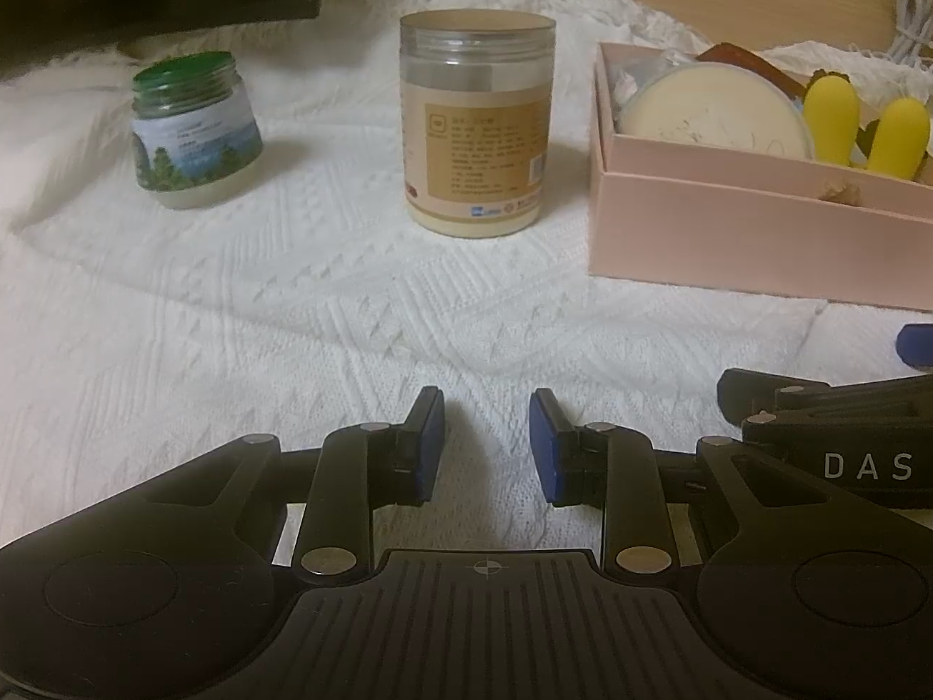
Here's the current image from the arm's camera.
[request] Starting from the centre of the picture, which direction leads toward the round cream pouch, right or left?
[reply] right
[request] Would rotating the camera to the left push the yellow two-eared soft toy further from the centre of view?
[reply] yes
